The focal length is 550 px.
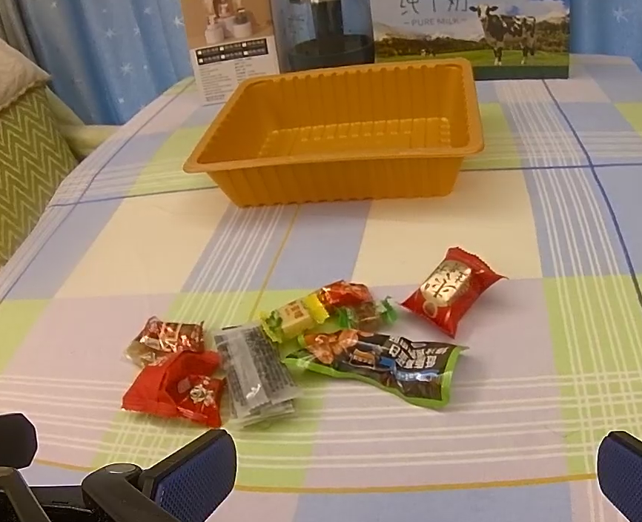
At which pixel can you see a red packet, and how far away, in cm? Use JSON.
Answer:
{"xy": [174, 388], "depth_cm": 34.9}

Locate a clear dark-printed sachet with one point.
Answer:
(256, 376)

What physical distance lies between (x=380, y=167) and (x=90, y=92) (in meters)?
1.36

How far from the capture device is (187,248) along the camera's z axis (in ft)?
1.71

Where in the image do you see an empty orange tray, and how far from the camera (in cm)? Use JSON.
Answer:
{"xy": [337, 176], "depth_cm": 49.9}

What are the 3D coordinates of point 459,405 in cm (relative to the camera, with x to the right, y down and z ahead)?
(8.2, 8.7, 31.9)

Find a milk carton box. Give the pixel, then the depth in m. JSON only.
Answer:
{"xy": [467, 9], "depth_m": 0.685}

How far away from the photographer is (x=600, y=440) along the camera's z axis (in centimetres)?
27.6

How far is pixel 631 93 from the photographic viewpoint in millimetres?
649

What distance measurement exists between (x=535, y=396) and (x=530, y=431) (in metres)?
0.03

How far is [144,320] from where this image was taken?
446 mm

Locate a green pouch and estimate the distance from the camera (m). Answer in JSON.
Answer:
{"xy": [396, 368], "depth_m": 0.333}

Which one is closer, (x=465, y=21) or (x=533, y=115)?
(x=533, y=115)

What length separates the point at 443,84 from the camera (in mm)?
602

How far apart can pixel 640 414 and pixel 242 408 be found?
242 mm

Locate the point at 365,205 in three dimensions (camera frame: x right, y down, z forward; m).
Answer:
(0.041, -0.052, 0.519)

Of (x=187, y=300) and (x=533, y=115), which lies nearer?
(x=187, y=300)

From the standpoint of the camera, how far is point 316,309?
384 millimetres

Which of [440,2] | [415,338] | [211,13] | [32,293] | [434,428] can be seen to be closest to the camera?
[434,428]

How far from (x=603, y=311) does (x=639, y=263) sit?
0.07m

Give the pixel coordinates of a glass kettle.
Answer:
[330,24]

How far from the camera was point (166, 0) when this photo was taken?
3.891 feet

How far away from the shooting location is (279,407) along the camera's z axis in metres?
0.33
